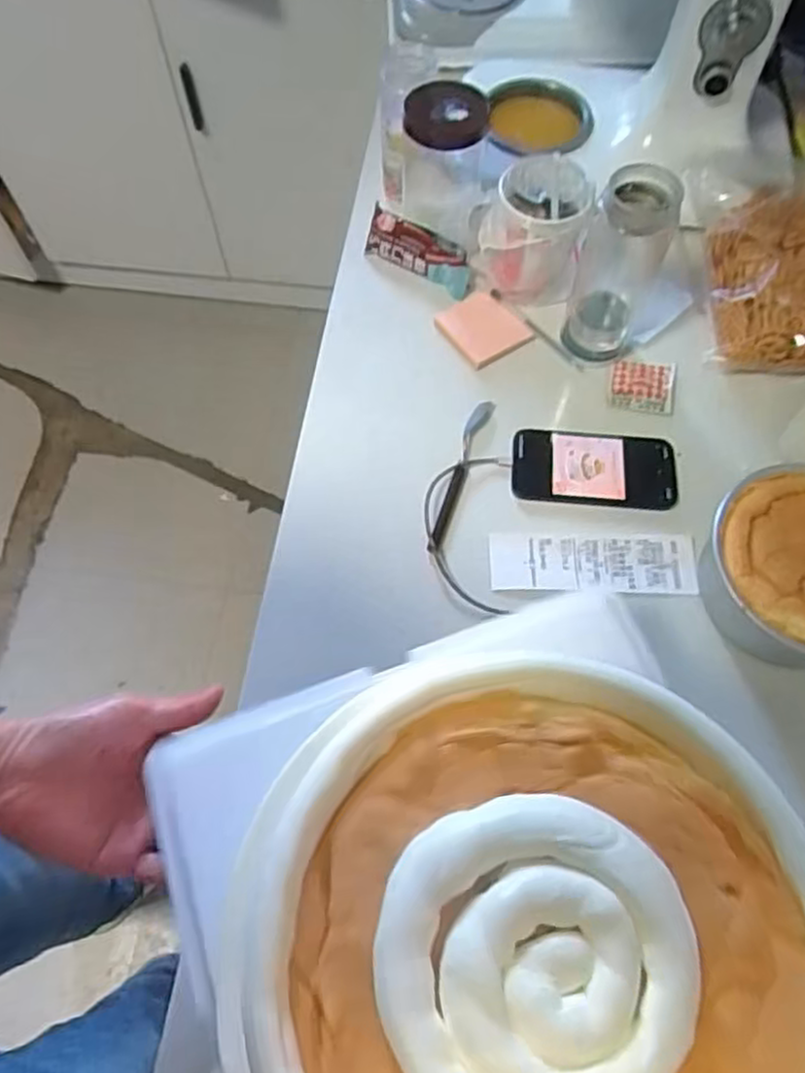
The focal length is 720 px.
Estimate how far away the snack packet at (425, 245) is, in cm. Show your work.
Opposite edges: (369, 228), (473, 278)
Real span parallel to the image plane ≈ 12.3 cm
Span in pixels = √((473 - 369)² + (278 - 228)²) = 115 px
Depth = focal length · real span / span in pixels = 720 · 12.3 / 115 = 77.0 cm
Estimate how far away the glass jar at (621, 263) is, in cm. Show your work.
Opposite edges: (658, 166), (577, 358)
Real span parallel to the image plane ≈ 19.4 cm
Span in pixels = √((658 - 577)² + (358 - 166)²) = 208 px
Depth = focal length · real span / span in pixels = 720 · 19.4 / 208 = 67.2 cm
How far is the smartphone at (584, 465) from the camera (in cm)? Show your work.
Opposite edges: (511, 465), (677, 478)
Real span parallel to the image plane ≈ 15.6 cm
Span in pixels = √((677 - 511)² + (478 - 465)²) = 167 px
Depth = focal length · real span / span in pixels = 720 · 15.6 / 167 = 67.3 cm
